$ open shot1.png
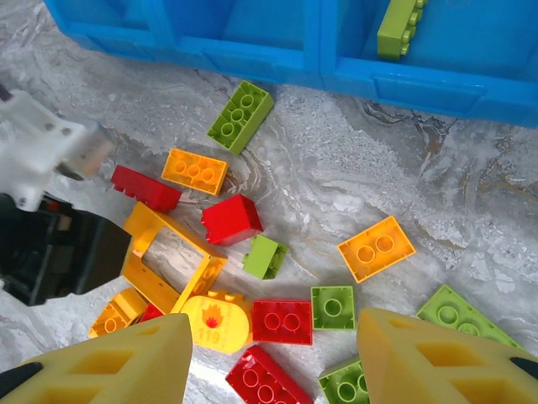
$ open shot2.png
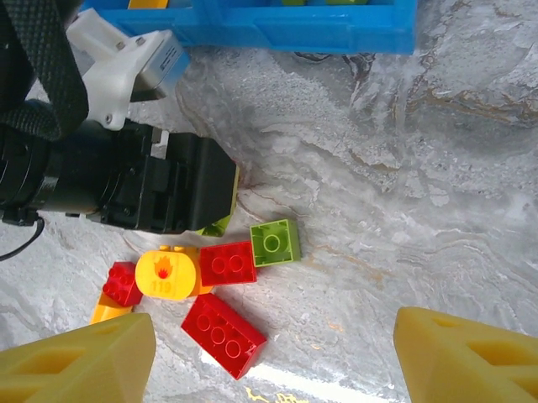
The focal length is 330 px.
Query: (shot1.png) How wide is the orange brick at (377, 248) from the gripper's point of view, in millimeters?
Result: 32 mm or so.
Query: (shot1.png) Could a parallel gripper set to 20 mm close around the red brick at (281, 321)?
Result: no
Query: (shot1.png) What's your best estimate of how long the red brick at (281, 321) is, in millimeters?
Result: 48 mm end to end.
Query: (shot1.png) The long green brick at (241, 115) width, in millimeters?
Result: About 38 mm, judging by the image.
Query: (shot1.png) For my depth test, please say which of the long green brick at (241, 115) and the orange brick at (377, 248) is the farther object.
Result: The long green brick is the farther one.
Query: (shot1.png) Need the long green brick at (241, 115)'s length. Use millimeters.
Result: Looks like 64 mm.
